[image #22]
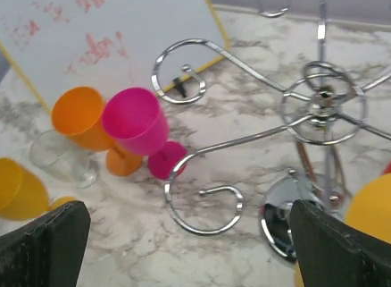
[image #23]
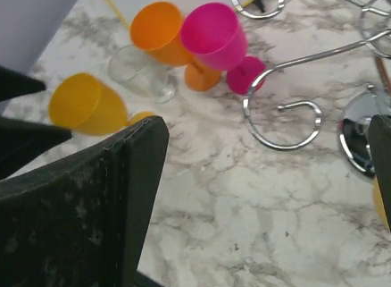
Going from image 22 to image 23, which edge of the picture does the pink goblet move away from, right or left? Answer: left
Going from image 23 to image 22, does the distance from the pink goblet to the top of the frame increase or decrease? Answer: increase
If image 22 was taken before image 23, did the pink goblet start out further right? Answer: no
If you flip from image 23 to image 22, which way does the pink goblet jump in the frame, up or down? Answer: down
